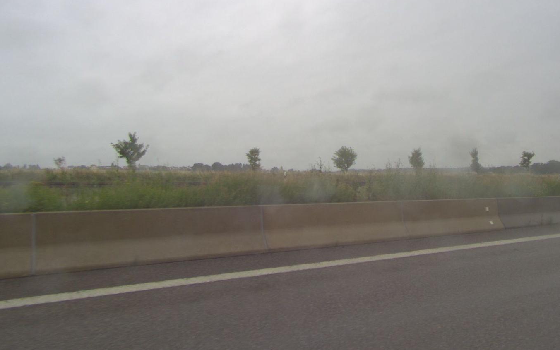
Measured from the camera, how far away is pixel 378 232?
8.60 metres

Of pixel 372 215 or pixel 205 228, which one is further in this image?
pixel 372 215

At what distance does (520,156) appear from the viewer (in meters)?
54.3

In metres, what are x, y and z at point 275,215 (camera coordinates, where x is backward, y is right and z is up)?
(-7.55, -0.08, -0.72)

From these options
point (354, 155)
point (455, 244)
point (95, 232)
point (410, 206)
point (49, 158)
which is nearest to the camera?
point (95, 232)

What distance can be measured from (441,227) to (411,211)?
0.93 metres

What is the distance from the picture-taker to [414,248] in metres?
7.55

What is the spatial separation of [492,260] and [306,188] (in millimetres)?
3559

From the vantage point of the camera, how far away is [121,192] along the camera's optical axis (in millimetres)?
6580

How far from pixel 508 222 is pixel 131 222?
9453 mm

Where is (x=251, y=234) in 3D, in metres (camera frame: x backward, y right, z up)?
(-7.24, -0.51, -1.02)

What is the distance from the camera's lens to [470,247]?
796 cm

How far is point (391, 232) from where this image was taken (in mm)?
8718

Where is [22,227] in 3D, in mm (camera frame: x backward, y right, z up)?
(-5674, -3531, -697)

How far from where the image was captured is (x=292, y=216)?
772 cm

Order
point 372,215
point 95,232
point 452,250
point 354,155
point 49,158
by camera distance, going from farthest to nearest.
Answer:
point 354,155
point 372,215
point 452,250
point 49,158
point 95,232

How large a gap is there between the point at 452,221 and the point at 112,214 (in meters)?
7.57

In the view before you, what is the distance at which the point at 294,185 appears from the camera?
27.1 ft

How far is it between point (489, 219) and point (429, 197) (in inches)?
82.3

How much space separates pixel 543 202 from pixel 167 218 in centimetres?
1118

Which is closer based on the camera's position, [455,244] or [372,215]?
[455,244]

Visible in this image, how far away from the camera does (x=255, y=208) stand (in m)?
7.38

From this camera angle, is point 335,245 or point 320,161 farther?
point 320,161
